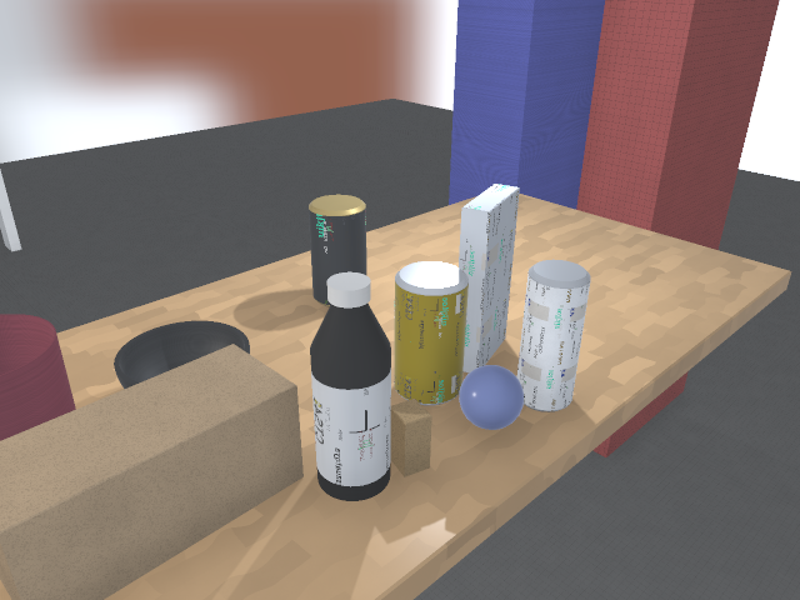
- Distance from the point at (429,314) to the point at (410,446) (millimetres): 116
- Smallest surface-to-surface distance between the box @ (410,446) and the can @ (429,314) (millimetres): 60
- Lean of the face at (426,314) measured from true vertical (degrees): 0
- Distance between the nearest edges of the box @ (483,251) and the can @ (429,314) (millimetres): 10
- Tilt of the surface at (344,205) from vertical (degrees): 88
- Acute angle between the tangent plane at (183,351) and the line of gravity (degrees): 35
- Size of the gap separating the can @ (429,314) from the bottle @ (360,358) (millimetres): 77
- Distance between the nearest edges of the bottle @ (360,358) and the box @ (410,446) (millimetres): 5
